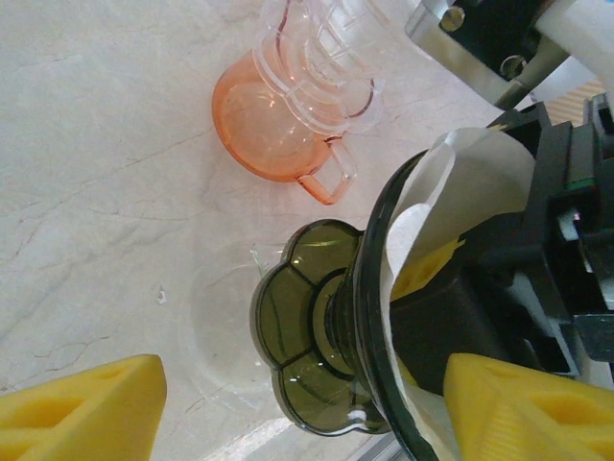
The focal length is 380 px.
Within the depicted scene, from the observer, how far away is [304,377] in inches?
5.91

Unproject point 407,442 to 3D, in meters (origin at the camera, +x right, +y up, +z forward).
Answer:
(0.023, -0.046, 0.082)

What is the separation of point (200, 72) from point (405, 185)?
0.250 m

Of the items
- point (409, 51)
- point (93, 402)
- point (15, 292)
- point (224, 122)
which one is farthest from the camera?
point (224, 122)

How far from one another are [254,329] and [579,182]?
0.384 ft

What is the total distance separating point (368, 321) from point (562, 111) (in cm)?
66.5

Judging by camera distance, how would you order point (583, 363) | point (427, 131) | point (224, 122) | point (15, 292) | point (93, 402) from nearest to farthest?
point (93, 402) → point (583, 363) → point (15, 292) → point (224, 122) → point (427, 131)

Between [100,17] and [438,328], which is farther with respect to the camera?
[100,17]

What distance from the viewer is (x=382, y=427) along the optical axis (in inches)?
6.22

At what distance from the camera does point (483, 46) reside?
100 mm

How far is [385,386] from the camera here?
0.083m

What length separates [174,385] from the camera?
231mm

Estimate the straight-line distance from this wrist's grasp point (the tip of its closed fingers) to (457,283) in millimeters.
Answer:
46

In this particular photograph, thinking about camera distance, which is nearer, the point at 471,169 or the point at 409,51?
the point at 471,169

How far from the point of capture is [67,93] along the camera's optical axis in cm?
24.0

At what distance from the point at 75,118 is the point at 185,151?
0.071 meters

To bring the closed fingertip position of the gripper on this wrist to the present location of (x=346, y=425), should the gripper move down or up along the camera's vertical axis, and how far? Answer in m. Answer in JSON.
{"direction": "down", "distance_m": 0.044}

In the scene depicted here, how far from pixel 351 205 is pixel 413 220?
255 millimetres

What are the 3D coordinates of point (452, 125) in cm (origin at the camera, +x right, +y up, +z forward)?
(18.0, 12.7, 44.6)

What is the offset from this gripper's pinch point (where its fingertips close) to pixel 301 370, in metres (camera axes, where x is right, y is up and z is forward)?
(-0.001, -0.020, 0.058)

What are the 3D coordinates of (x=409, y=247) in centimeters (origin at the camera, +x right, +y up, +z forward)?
(2.4, -0.3, 8.5)

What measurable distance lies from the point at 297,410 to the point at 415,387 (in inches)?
1.84

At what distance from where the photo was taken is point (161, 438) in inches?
8.69

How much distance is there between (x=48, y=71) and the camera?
0.237m

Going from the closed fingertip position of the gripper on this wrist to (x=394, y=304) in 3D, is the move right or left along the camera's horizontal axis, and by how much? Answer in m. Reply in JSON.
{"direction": "right", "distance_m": 0.029}

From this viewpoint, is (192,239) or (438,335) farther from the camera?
(192,239)

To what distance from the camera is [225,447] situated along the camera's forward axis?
23.7 centimetres
